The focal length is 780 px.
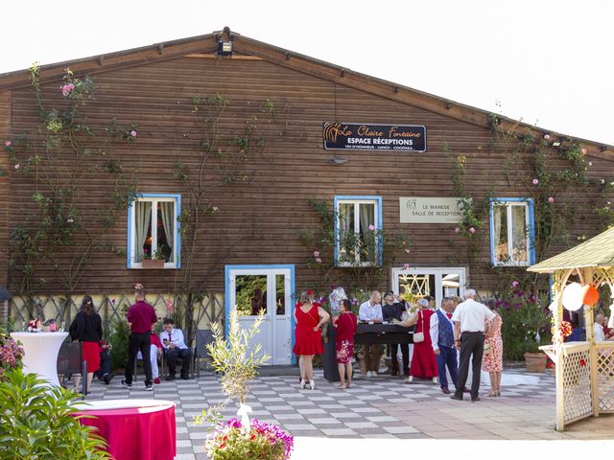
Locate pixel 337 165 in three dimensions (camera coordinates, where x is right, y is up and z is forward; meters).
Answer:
(0.67, 1.44, 17.34)

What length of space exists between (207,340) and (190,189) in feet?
10.9

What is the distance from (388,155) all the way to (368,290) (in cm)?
310

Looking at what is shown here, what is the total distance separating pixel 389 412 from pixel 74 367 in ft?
15.6

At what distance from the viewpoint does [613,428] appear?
29.5ft

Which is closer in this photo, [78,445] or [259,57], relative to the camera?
[78,445]

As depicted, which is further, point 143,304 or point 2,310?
point 2,310

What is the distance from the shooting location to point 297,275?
16.9 meters

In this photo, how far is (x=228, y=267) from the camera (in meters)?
16.7

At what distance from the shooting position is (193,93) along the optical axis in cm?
1694

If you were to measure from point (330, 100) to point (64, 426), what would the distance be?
14.5 m

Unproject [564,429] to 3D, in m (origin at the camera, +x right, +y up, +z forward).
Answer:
(2.93, -2.27, 8.84)

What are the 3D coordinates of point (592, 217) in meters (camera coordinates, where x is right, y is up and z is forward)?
(6.79, 0.31, 18.52)

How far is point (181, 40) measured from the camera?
1672 cm

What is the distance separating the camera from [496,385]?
11641 mm

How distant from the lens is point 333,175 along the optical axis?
17.3 m

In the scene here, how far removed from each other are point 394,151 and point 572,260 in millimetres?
8617

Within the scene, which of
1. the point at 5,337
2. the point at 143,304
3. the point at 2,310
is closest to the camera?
the point at 5,337

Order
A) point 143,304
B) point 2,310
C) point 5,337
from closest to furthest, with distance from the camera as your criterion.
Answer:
point 5,337
point 143,304
point 2,310

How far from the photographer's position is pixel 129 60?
54.5ft

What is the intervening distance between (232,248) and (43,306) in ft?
13.2

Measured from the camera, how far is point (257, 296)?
55.1 feet

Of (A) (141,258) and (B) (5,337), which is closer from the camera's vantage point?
(B) (5,337)
